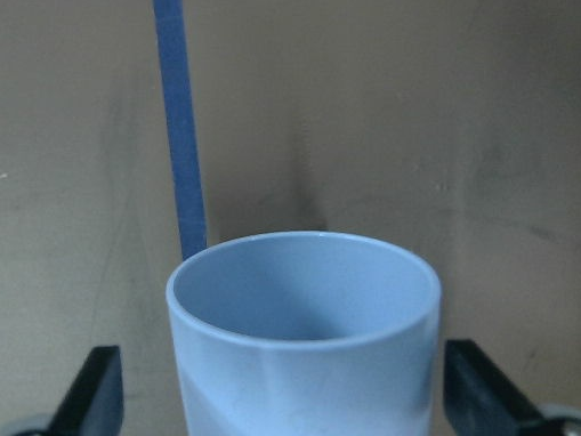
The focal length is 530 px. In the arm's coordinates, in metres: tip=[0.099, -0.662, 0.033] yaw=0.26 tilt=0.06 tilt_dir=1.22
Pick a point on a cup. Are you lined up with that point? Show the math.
Cup: pixel (304, 330)
Where the gripper would land: (279, 354)
Error right in the image ~ 0.011 m
Error up in the image ~ -0.001 m
Image right, in the arm's axes = (cos(yaw), sin(yaw)) = (cos(0.26), sin(0.26)) = (0.966, 0.257)
Image up, in the arm's axes = (-sin(yaw), cos(yaw)) = (-0.257, 0.966)
Move = error right * image right + error up * image up = 0.011 * (0.966, 0.257) + (-0.001) * (-0.257, 0.966) = (0.011, 0.002) m
New position = tip + move = (0.099, -0.662) + (0.011, 0.002) = (0.110, -0.660) m
Distance to move = sqrt(0.011**2 + 0.002**2) = 0.011 m
Lined up (within 0.02 m)? 0.011 < 0.02, so yes
